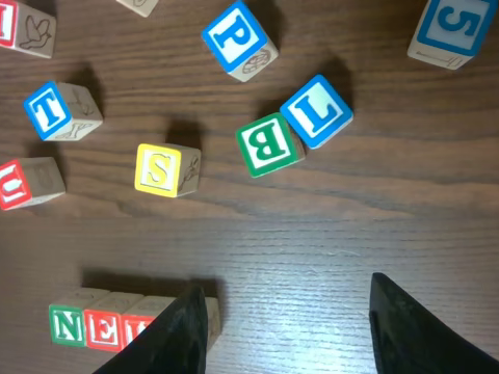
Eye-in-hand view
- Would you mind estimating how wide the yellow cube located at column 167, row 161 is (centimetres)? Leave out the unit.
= 3.9
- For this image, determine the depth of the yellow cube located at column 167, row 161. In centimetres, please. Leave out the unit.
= 20.8
